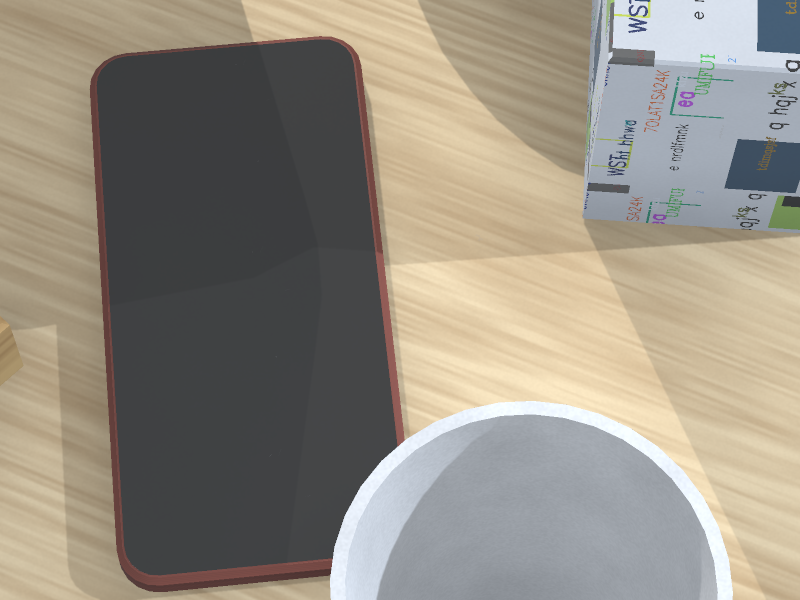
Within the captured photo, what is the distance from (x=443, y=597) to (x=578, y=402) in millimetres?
69

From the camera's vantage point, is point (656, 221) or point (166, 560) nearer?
point (166, 560)

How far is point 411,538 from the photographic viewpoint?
508 millimetres

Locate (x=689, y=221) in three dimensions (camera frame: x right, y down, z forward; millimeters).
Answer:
(74, -20, 603)

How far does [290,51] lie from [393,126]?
0.110 feet

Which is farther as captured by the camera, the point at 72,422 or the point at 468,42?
the point at 468,42

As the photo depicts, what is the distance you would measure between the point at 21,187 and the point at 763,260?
0.192 metres

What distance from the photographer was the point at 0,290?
23.51 inches

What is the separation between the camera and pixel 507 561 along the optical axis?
53.9cm

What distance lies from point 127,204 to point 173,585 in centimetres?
10.2

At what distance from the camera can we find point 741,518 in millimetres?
572

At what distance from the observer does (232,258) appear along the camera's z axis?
0.592 meters

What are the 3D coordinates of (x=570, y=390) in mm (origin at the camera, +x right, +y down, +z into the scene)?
(42, 23, 586)

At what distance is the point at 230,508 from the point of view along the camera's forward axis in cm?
56.3

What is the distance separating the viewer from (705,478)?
576 mm

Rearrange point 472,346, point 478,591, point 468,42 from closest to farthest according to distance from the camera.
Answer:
point 478,591
point 472,346
point 468,42

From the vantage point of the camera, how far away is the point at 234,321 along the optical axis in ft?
1.918
